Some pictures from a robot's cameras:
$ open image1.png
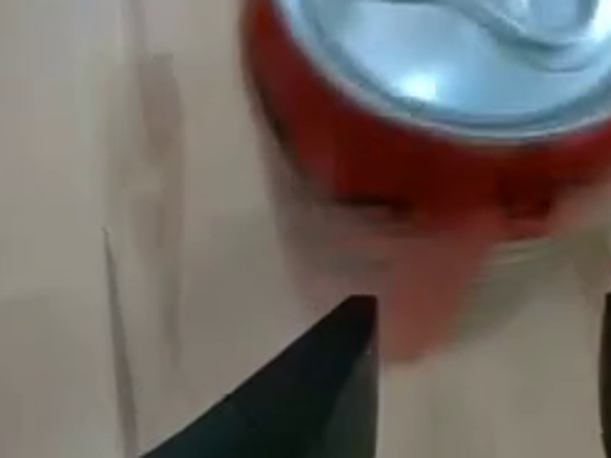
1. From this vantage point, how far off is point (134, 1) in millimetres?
241
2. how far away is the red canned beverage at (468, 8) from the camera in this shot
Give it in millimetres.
95
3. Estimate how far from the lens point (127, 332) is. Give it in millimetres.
209
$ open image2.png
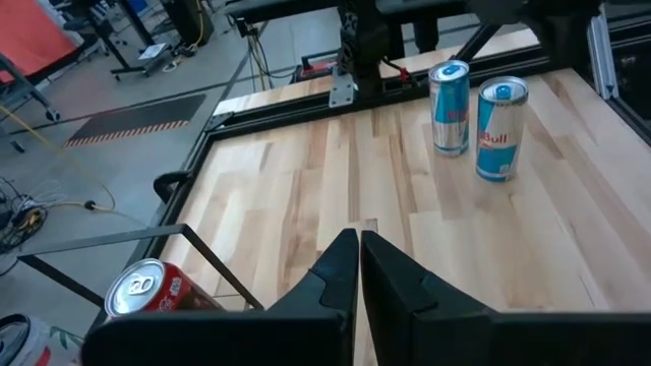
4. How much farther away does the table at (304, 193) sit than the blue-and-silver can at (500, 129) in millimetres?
154
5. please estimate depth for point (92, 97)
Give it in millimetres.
3958
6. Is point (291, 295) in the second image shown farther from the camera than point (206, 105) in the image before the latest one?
no
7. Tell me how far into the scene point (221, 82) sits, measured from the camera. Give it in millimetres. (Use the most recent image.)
3206
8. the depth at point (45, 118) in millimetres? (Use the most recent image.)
3793
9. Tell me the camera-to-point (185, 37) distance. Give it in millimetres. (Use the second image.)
4180
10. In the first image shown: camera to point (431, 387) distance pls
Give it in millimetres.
201
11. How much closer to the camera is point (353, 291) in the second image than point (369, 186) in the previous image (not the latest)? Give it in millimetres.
36
